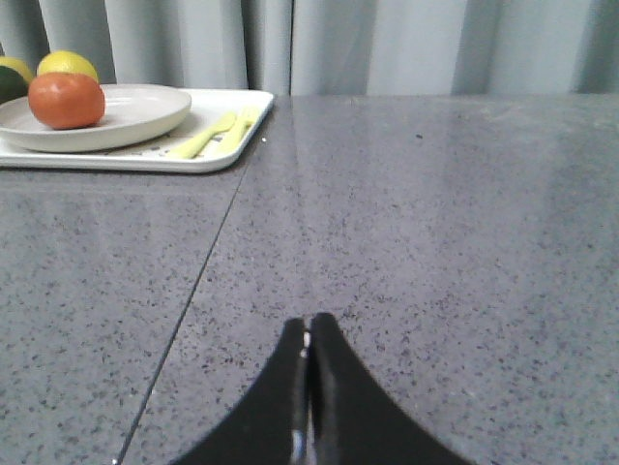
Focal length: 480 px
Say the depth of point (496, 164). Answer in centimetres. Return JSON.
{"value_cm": 42.9}

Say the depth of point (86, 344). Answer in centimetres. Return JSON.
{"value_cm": 22.5}

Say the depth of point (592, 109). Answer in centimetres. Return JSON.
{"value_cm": 58.7}

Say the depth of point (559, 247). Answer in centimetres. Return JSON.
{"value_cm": 30.0}

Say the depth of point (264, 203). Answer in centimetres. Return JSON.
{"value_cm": 35.9}

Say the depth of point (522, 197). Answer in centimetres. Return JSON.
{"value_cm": 36.6}

